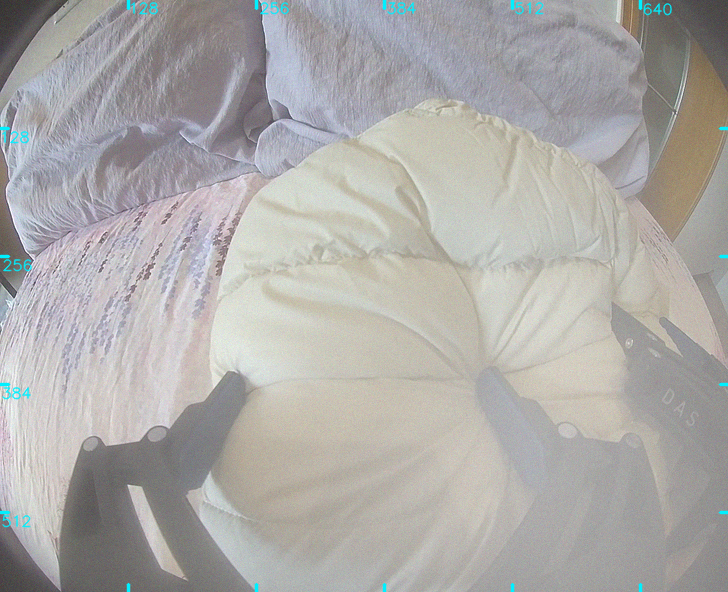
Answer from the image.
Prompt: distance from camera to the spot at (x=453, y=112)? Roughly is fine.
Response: About 0.10 m.

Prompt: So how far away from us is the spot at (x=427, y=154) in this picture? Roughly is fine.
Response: Somewhere near 0.09 m.

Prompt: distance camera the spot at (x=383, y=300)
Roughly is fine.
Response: Maybe 0.09 m.

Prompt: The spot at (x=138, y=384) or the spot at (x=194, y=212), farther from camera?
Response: The spot at (x=194, y=212) is further.

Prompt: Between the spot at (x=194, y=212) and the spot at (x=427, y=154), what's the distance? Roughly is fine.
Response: Somewhere around 0.25 m.

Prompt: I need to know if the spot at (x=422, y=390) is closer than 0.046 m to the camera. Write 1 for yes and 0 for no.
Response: 0

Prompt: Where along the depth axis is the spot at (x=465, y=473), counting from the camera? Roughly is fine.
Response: The spot at (x=465, y=473) sits about 0.08 m away.

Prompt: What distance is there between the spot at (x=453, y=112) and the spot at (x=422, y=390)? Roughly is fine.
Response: 0.11 m or so.

